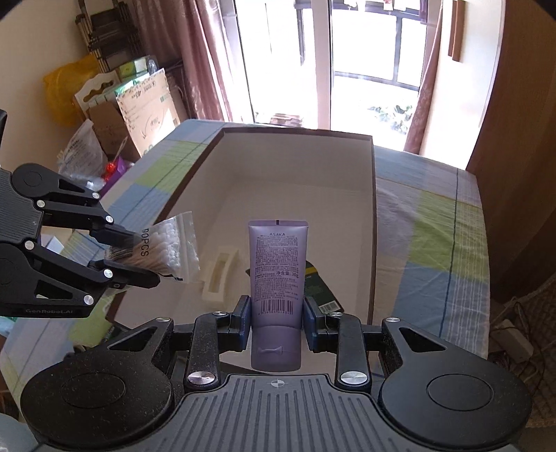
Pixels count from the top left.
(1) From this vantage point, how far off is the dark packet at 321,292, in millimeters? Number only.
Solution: 327
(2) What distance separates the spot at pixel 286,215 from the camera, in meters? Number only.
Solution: 0.421
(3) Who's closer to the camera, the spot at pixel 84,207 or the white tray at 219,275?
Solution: spot at pixel 84,207
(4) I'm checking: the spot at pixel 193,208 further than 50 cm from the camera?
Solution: no
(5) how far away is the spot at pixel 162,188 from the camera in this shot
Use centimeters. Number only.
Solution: 50.9
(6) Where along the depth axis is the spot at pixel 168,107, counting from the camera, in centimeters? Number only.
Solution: 124.2
